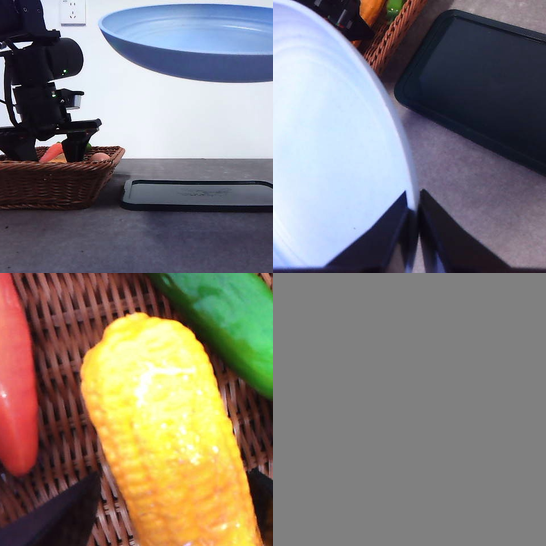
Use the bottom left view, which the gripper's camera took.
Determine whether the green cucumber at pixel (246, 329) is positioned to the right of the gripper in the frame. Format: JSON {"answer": true}
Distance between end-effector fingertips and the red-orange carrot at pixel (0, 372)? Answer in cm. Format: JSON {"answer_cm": 8.1}
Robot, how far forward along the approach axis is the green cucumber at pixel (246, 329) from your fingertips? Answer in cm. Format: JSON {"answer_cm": 0.6}
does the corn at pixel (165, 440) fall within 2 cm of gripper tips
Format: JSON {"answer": false}
